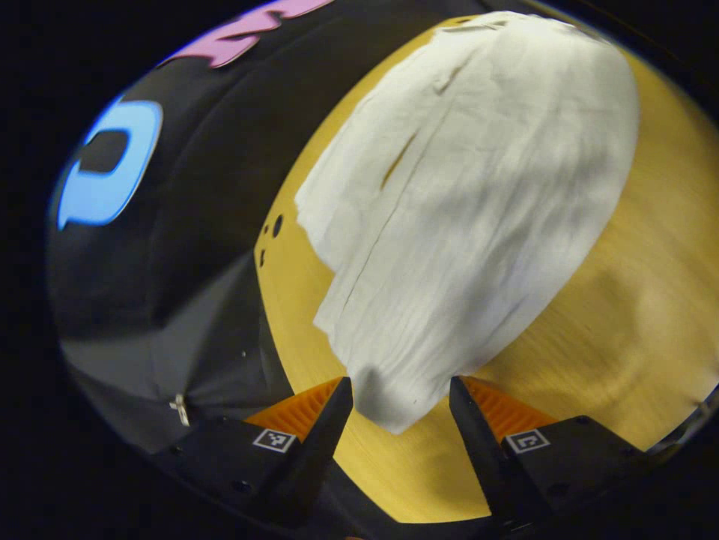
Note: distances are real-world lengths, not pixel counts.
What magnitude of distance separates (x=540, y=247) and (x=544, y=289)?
0.083 feet

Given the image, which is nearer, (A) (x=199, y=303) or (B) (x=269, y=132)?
(B) (x=269, y=132)

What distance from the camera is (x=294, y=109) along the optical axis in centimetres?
38.3

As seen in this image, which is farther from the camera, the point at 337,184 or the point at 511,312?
the point at 337,184

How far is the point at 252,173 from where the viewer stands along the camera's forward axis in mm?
448

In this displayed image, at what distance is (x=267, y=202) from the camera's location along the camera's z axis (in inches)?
20.86

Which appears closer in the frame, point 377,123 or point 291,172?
point 377,123

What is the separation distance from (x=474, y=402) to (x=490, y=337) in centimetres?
4.4

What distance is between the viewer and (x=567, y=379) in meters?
0.073

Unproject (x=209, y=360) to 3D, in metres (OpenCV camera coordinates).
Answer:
(-0.422, 0.265, 0.516)

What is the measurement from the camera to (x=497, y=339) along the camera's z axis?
0.366 ft

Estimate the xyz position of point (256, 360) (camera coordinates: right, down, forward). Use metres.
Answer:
(-0.301, 0.280, 0.590)

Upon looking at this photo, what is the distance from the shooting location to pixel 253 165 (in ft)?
1.430

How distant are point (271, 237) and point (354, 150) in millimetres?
286

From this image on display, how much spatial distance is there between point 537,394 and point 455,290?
8.5cm

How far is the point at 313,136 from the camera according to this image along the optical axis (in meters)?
0.463

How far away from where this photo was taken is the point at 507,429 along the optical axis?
0.202ft
